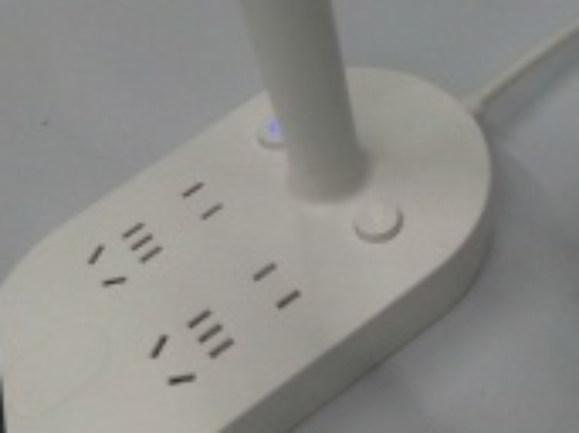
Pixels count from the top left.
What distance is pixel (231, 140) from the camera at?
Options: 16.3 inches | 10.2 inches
10.2 inches
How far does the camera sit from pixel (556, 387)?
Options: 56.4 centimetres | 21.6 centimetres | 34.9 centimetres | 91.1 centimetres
21.6 centimetres
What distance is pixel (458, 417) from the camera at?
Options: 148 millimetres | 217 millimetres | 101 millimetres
217 millimetres
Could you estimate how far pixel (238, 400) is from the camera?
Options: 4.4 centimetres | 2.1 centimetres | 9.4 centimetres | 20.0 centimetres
20.0 centimetres
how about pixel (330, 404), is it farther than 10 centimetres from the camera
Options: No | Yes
Yes
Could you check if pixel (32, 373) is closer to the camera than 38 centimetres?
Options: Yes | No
Yes
